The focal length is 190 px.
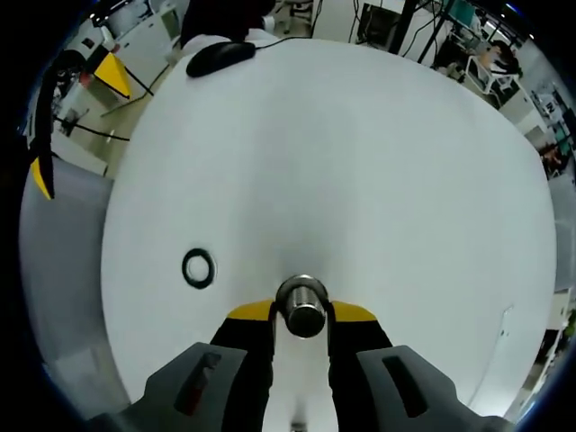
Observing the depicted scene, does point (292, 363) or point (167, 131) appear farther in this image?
point (167, 131)

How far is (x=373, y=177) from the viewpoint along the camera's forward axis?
16.1 cm

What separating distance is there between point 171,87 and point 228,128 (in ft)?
0.56

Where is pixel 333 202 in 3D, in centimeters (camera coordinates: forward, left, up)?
(15.6, -3.2, 1.4)

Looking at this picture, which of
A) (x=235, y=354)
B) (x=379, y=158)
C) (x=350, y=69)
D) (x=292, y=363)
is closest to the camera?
(x=235, y=354)

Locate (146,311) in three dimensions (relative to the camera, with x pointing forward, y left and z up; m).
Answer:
(0.135, 0.154, -0.095)

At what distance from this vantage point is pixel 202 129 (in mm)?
175

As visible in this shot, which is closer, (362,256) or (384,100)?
(362,256)

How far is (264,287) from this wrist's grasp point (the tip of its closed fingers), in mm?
34

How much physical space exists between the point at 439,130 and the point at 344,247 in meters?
0.20

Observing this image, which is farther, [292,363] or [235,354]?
[292,363]

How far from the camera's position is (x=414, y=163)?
0.539ft

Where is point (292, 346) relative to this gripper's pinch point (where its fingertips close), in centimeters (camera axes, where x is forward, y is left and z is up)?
(0.6, 0.7, -4.1)

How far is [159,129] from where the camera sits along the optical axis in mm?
180

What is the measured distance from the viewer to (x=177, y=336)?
13.1 centimetres

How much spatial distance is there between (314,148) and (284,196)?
0.180 ft

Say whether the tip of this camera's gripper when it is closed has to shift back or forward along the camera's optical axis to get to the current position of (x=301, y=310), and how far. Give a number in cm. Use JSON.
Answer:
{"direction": "back", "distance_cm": 4.8}

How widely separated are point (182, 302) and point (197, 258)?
0.05 m

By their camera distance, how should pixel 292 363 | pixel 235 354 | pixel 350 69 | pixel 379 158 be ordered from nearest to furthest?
pixel 235 354
pixel 292 363
pixel 379 158
pixel 350 69

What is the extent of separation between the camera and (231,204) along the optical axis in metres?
0.16

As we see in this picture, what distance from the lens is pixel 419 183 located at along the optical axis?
0.16 m

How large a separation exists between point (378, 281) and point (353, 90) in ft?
0.69

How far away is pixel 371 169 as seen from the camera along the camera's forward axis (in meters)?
0.16

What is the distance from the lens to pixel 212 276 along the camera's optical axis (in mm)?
144

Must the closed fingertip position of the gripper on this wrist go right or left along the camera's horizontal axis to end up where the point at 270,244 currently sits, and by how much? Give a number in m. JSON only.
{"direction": "left", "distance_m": 0.024}

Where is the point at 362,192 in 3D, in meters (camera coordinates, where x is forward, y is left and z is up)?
(0.158, -0.058, 0.024)

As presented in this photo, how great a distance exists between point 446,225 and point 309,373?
19.3 cm
